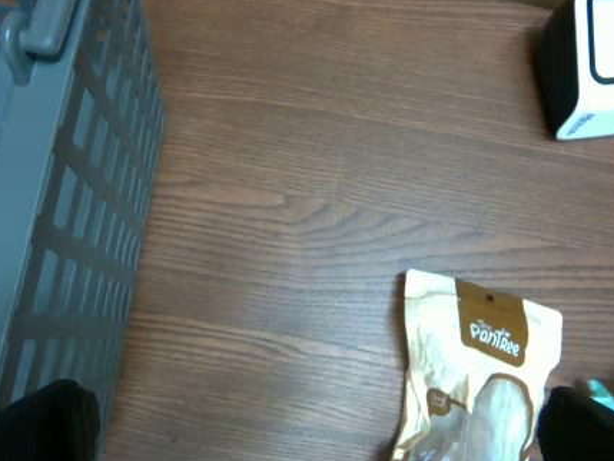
<question>Distance and direction, both horizontal and vertical, from the gripper's aim to the grey basket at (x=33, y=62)?
[A] left by 10.0 cm, then down by 5.8 cm
[B] right by 10.0 cm, then up by 5.8 cm
[C] right by 10.0 cm, then down by 5.8 cm
[D] left by 10.0 cm, then up by 5.8 cm</question>
<answer>[D]</answer>
<question>Would the grey basket remain out ahead of the end effector after it moves 20 cm forward?
[A] No
[B] Yes</question>
<answer>[A]</answer>
